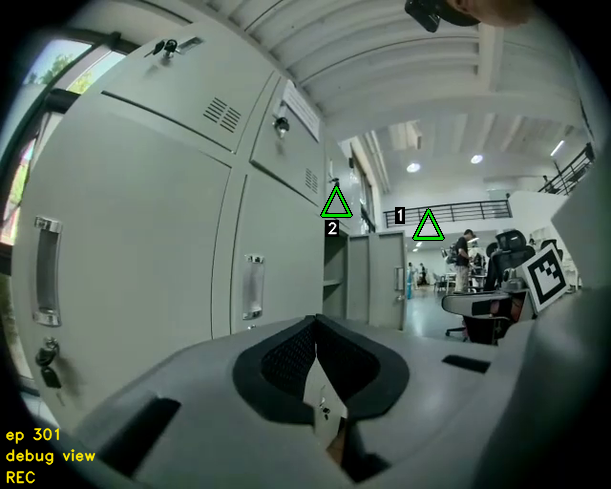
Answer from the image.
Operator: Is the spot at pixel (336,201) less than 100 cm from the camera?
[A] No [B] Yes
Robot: [B]
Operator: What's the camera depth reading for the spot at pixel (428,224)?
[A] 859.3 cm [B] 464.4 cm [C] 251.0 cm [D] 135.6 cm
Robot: [B]
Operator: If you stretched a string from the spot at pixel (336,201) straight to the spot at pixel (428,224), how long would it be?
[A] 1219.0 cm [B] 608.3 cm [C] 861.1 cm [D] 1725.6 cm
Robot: [B]
